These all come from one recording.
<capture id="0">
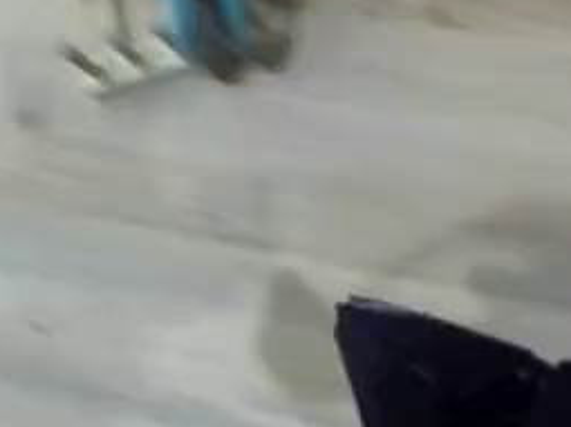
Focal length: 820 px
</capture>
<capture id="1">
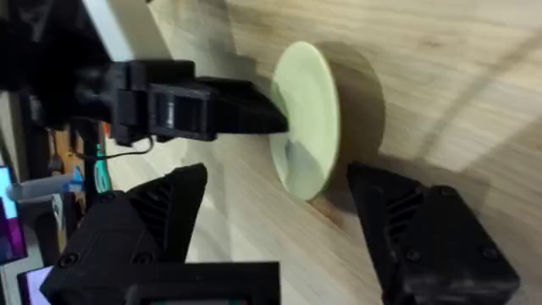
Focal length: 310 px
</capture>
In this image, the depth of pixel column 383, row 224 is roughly 16.5 cm.
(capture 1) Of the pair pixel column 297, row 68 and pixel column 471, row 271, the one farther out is pixel column 297, row 68.
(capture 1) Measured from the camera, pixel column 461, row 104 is 17.2 cm away.
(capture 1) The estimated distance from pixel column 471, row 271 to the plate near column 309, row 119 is 12.6 cm.
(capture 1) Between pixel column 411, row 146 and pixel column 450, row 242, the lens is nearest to pixel column 450, row 242.
